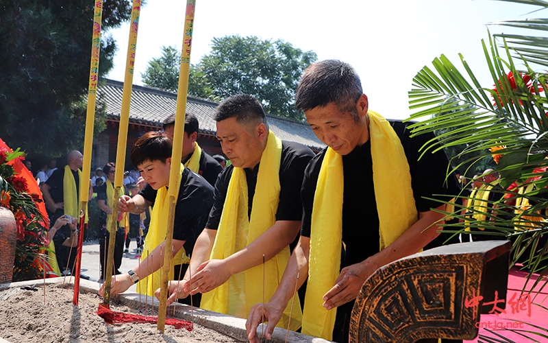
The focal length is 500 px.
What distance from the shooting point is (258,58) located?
38.4 meters

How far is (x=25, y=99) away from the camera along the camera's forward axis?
400 inches

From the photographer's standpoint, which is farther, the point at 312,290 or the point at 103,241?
the point at 103,241

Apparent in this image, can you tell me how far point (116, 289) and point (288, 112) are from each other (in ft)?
116

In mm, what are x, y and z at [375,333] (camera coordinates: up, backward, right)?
(-306, -940, 191)

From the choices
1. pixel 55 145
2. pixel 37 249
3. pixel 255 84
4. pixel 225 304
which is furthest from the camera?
pixel 255 84

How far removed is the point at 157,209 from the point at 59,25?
8836 mm

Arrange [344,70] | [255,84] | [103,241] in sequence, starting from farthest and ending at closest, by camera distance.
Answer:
[255,84], [103,241], [344,70]

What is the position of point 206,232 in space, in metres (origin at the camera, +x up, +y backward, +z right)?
(-0.34, -2.82, -0.38)

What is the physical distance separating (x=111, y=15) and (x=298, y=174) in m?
10.6

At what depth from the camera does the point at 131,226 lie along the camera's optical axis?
41.0ft

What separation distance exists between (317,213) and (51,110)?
32.8 feet

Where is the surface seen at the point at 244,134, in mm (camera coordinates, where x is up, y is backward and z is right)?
(189, -2564, -154)

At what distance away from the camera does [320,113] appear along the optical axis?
1.89 meters

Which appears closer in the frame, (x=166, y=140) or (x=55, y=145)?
(x=166, y=140)

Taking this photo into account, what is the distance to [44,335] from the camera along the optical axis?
2.09 metres

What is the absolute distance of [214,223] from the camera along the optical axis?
2.83m

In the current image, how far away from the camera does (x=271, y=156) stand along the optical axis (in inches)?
103

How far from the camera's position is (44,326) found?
7.20ft

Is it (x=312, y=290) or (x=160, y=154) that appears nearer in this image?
(x=312, y=290)

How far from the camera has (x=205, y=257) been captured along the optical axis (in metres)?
2.73

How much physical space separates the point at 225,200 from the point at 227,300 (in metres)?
0.54

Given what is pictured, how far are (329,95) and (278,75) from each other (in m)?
37.4
